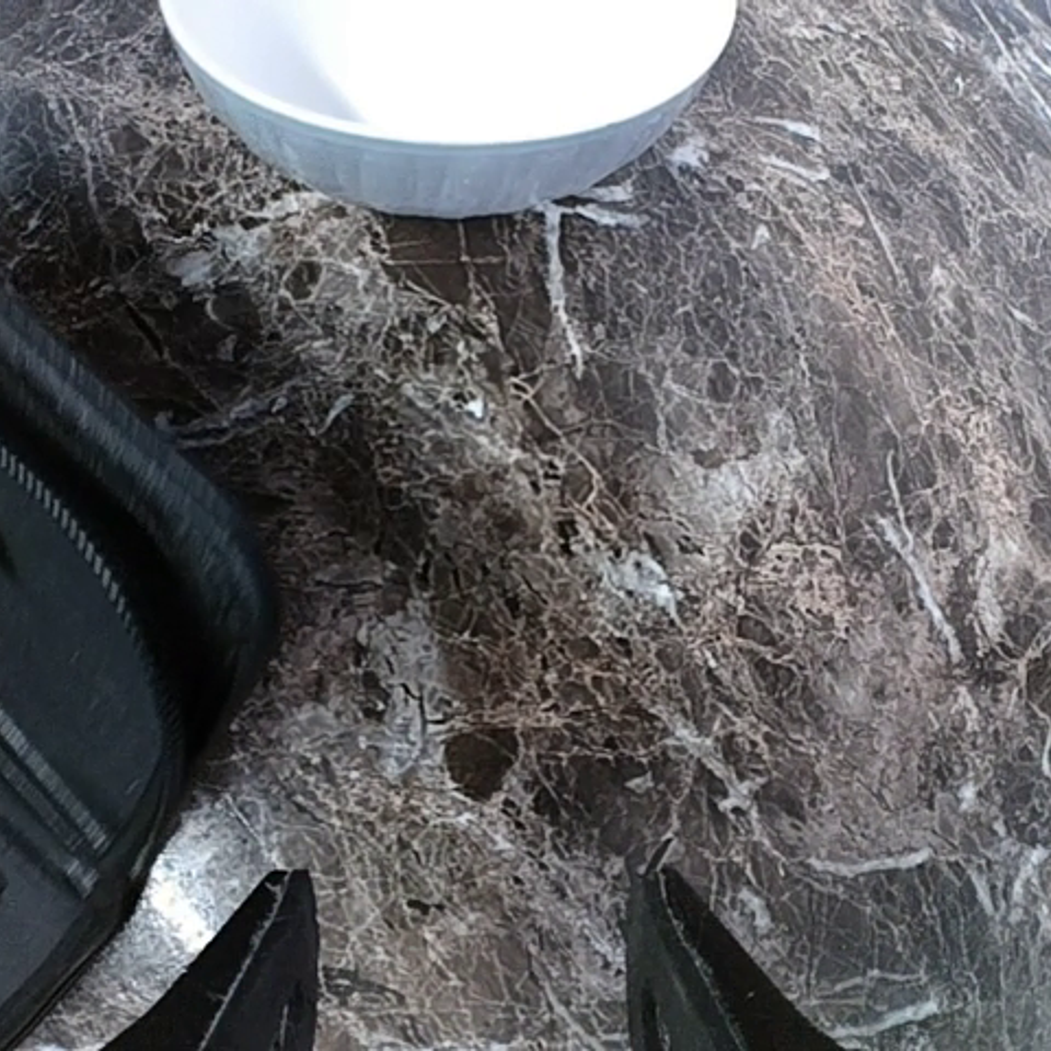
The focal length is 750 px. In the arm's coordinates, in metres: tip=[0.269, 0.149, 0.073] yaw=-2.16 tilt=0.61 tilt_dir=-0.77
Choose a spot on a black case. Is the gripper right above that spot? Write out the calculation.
Black case: pixel (31, 601)
Where the gripper would land: (437, 809)
Offset right in the image ≈ -0.089 m
Offset up in the image ≈ 0.044 m
Image right, in the arm's axes = (cos(yaw), sin(yaw)) = (cos(-2.16), sin(-2.16)) = (-0.556, -0.831)
Image up, in the arm's axes = (-sin(yaw), cos(yaw)) = (0.831, -0.556)
Move = offset right × image right + offset up × image up = -0.089 × (-0.556, -0.831) + 0.044 × (0.831, -0.556) = (0.086, 0.049) m
Target = tip + move = (0.269, 0.149) + (0.086, 0.049) = (0.355, 0.198) m
Distance to move = √(0.086² + 0.049²) = 0.099 m
Lined up (within 0.02 m)? 0.099 ≥ 0.02, so no
